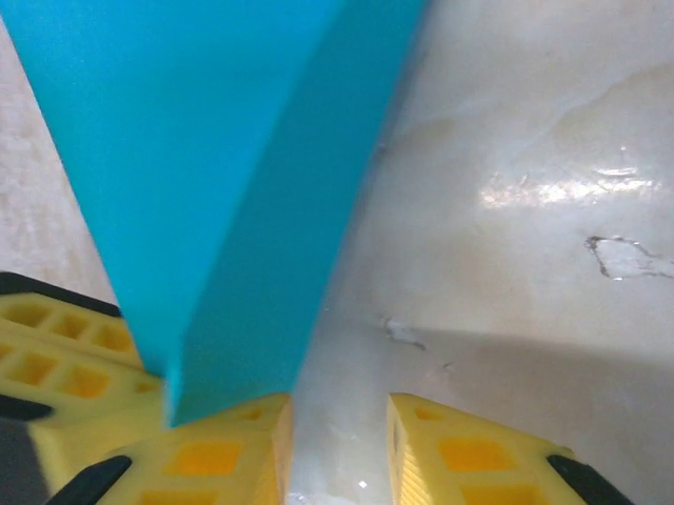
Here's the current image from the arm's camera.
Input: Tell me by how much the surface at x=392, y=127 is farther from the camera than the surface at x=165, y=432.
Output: About 2.5 cm.
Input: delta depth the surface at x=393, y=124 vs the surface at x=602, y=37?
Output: About 2.9 cm.
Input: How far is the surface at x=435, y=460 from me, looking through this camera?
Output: About 6.3 cm.
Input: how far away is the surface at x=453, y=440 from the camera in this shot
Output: About 7.1 cm.
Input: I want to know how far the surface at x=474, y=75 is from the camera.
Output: About 8.2 cm.
